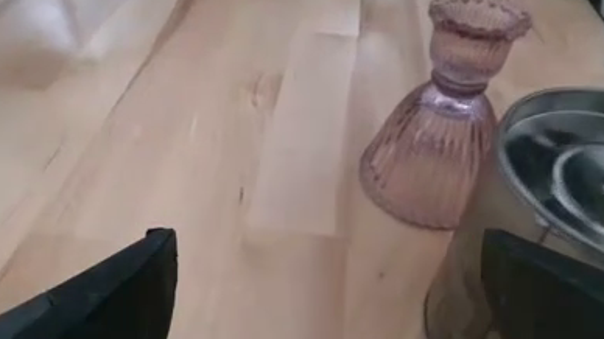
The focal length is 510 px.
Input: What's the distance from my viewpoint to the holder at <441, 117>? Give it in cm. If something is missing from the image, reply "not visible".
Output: 22.2 cm.
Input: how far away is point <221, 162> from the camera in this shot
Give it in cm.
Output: 26.0 cm.
